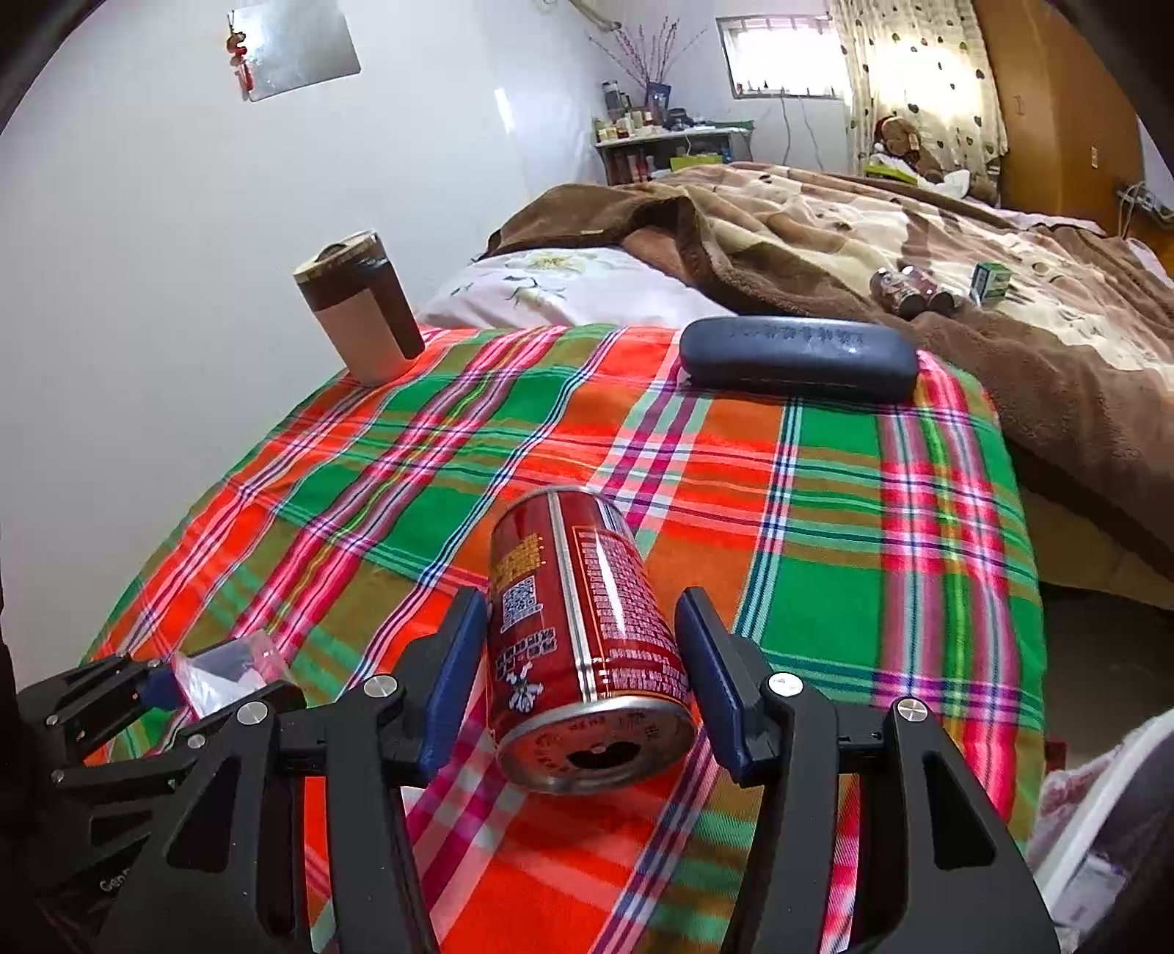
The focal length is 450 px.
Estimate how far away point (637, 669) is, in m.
0.090
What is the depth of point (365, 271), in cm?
30.5
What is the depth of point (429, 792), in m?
0.123
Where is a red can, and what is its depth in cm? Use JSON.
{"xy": [584, 639], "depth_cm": 9.4}
